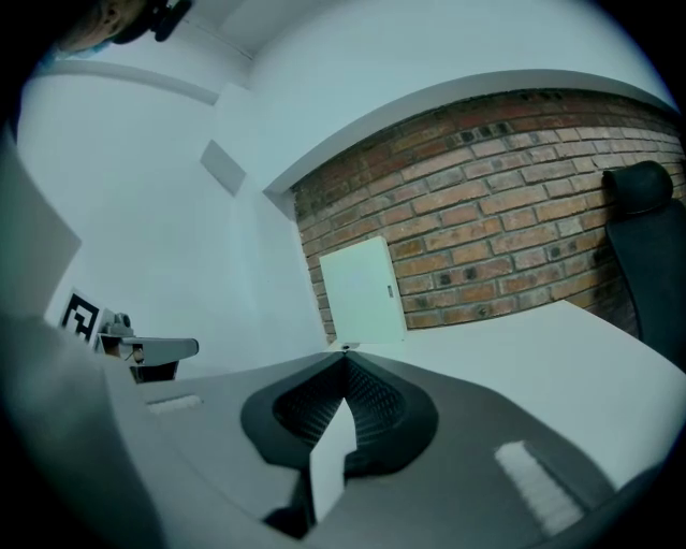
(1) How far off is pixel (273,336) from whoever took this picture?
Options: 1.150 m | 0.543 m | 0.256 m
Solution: 0.543 m
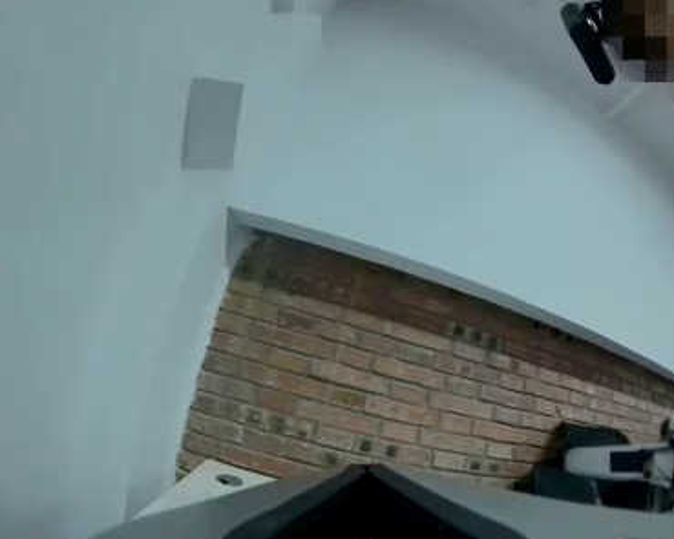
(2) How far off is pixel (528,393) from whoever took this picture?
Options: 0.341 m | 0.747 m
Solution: 0.747 m
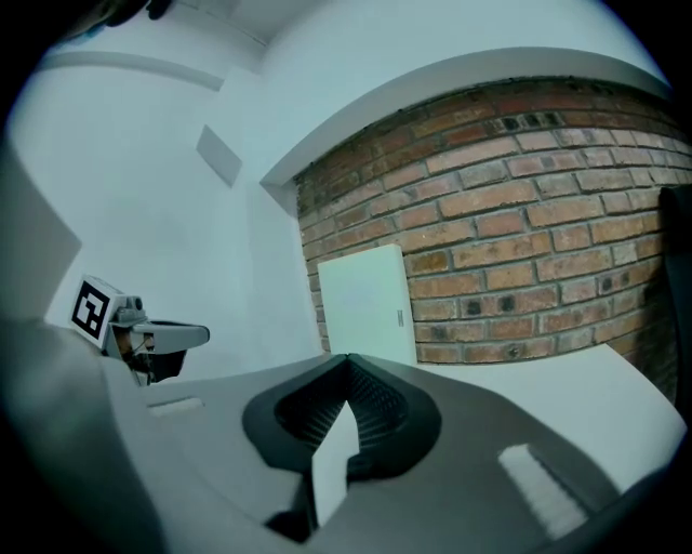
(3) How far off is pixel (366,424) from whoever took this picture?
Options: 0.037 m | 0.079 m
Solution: 0.079 m
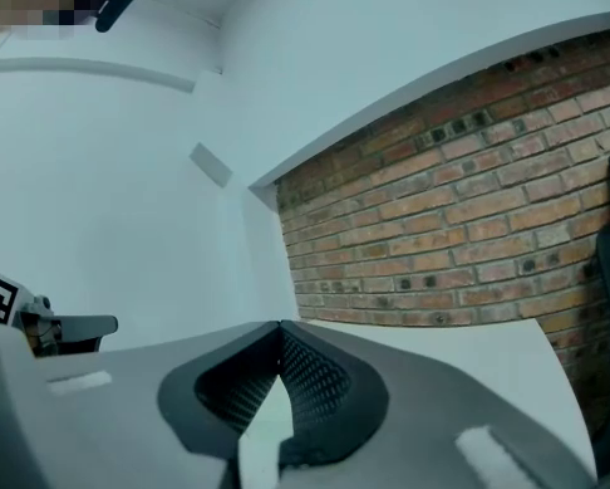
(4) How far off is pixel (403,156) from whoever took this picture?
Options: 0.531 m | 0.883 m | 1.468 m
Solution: 0.531 m
